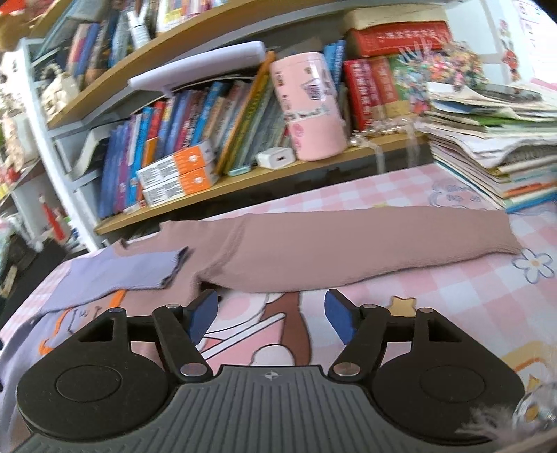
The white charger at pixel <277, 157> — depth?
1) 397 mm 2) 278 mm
1
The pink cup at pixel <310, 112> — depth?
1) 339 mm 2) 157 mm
1
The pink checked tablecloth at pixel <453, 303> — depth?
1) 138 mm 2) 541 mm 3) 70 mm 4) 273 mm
1
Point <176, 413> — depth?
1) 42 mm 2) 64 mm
1
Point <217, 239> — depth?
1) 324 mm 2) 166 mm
1
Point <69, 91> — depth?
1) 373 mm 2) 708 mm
1
